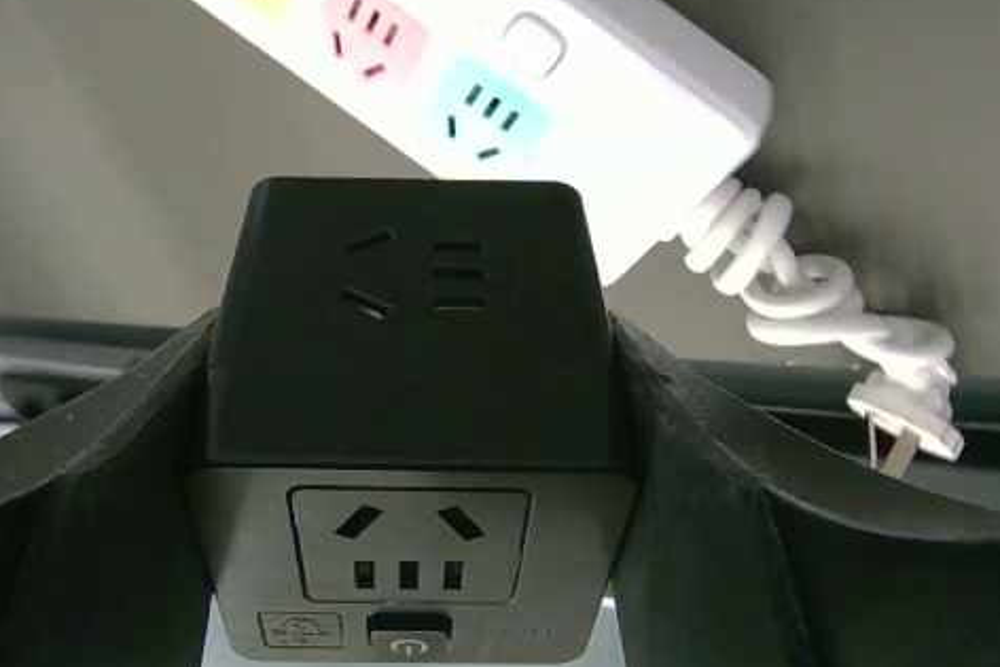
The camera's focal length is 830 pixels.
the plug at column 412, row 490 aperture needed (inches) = 2.1
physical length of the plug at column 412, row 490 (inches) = 3.0
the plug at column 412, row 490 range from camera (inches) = 4.1
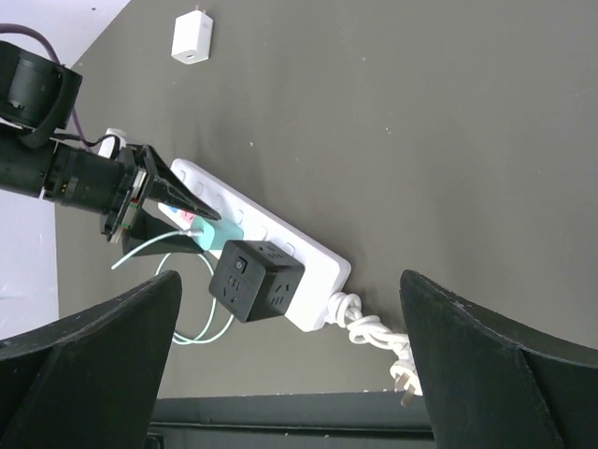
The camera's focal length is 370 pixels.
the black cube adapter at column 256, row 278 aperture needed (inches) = 3.1
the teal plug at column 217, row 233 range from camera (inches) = 15.4
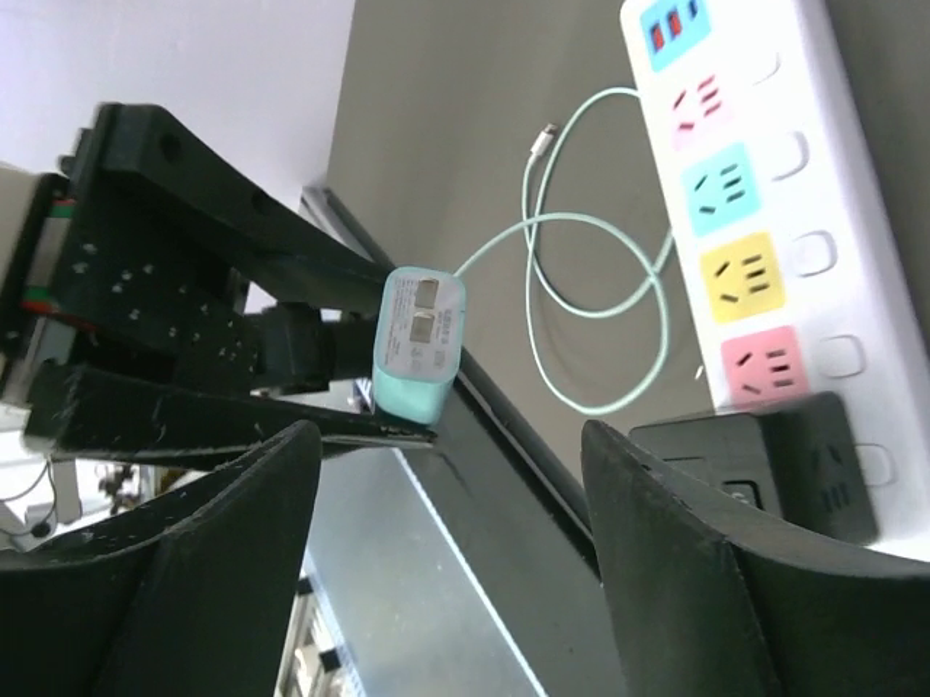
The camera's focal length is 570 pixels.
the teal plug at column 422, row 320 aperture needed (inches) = 1.1
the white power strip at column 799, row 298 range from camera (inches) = 9.0
